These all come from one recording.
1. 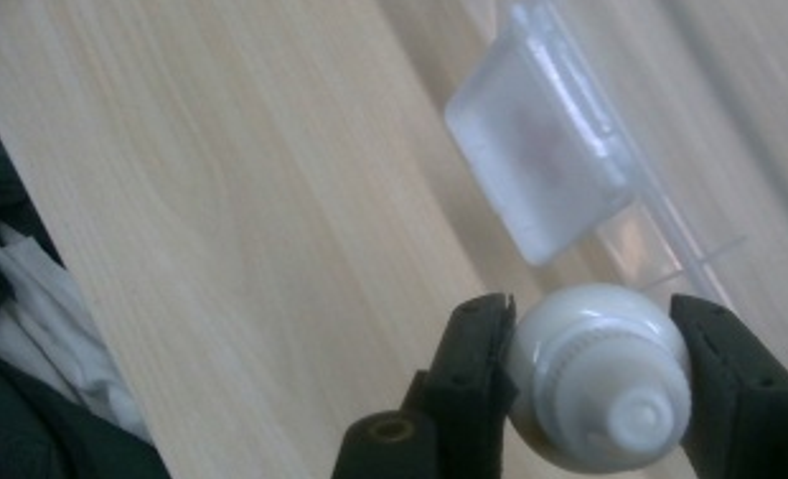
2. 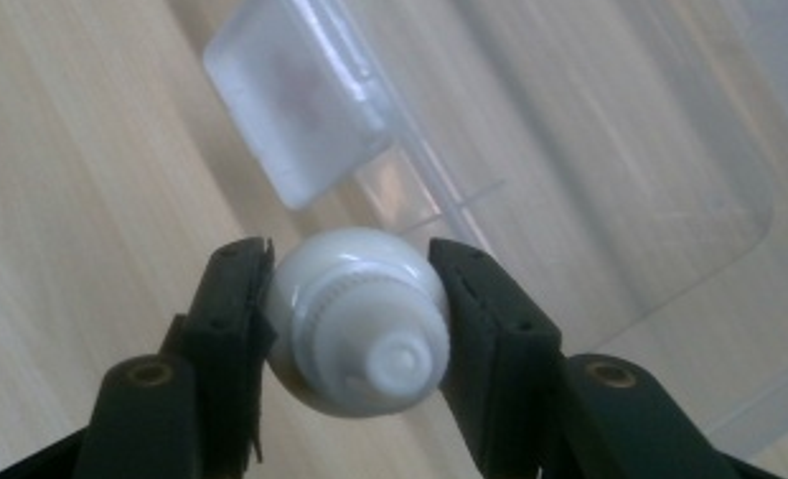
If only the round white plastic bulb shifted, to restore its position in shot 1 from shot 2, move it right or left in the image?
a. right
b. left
a.
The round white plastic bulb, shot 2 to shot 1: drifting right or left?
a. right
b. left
a.
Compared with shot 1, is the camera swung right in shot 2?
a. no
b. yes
b.
